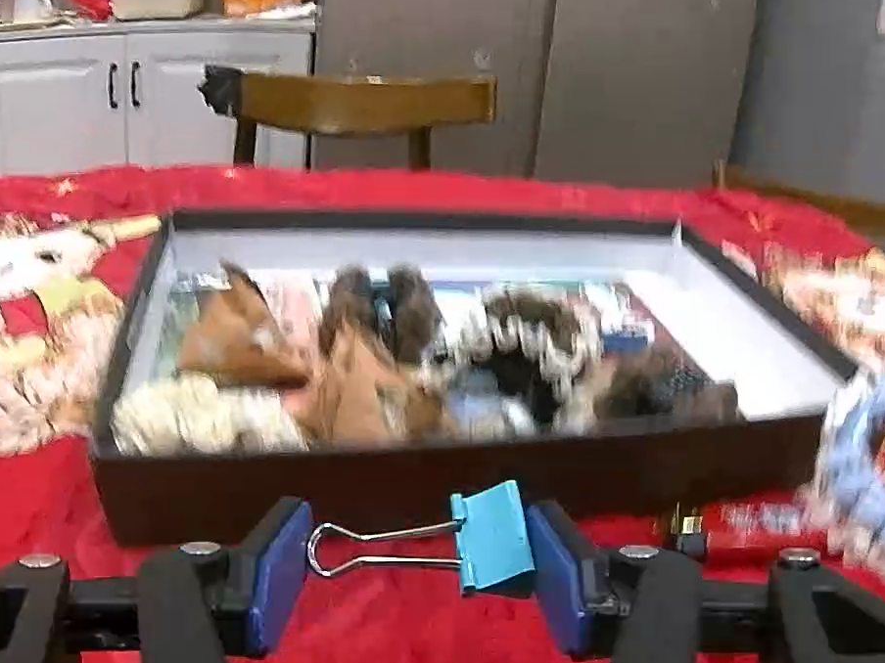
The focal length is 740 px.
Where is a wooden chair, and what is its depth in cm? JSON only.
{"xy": [368, 109], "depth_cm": 107.3}
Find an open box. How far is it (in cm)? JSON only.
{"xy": [422, 485], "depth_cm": 22.9}
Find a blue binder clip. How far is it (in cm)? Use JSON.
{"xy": [492, 536], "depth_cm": 14.5}
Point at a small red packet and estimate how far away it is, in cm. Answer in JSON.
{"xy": [745, 524], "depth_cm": 24.5}
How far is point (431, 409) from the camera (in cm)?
27.7
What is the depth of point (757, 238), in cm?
54.7
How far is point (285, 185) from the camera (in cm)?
55.2
